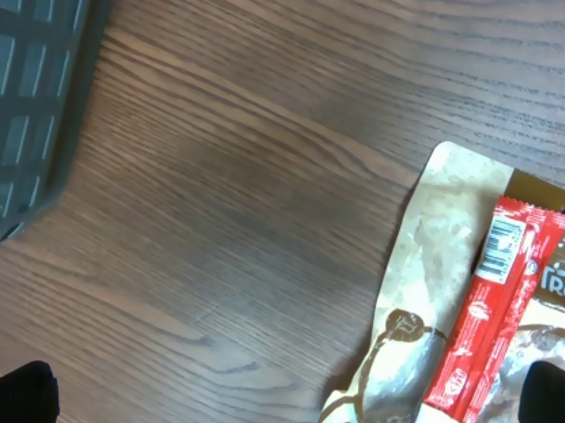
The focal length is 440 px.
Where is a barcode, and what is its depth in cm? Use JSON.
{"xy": [507, 229], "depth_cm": 21.9}
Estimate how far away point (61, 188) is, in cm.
30.2
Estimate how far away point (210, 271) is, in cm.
29.7
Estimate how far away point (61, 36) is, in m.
0.226
